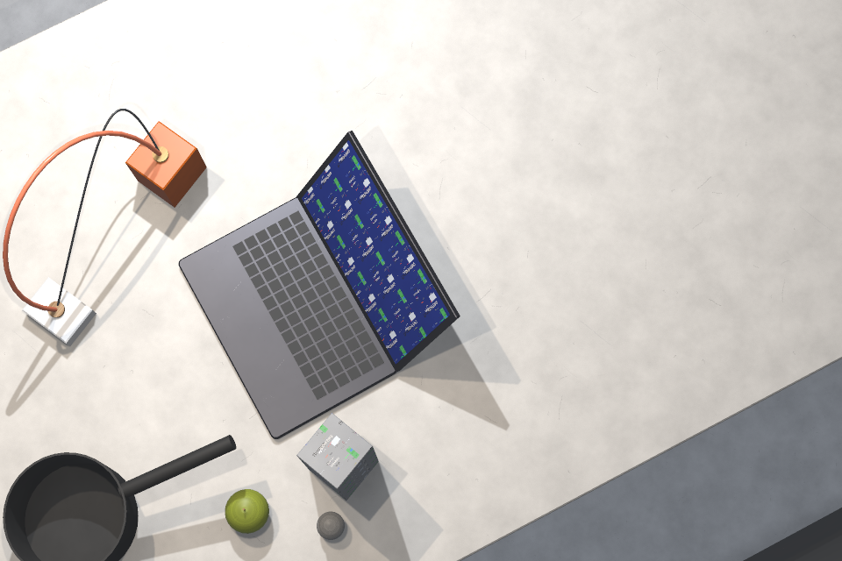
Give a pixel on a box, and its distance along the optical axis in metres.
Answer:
(338, 457), 1.981 metres

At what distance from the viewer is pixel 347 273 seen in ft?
7.247

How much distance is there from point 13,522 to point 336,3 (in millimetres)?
910

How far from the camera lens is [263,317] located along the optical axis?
221.1cm

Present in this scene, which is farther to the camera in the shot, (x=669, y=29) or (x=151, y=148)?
(x=669, y=29)

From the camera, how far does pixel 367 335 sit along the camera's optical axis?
220.2 cm

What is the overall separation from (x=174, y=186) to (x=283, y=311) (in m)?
0.242

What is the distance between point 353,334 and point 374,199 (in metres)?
0.217

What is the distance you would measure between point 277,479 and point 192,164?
0.475 metres

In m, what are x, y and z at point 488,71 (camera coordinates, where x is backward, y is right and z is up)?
(-2.303, 0.104, 0.319)

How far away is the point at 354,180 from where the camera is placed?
2128mm

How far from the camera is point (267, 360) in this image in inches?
86.50

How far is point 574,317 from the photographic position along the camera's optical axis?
2217 mm

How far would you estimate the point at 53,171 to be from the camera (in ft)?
7.473

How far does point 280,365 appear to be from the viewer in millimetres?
2195

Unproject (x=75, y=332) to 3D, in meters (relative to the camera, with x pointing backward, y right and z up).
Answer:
(-2.199, -0.503, -0.076)

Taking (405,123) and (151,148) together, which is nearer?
(151,148)

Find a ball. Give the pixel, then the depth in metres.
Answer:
(331, 525), 2.116 metres
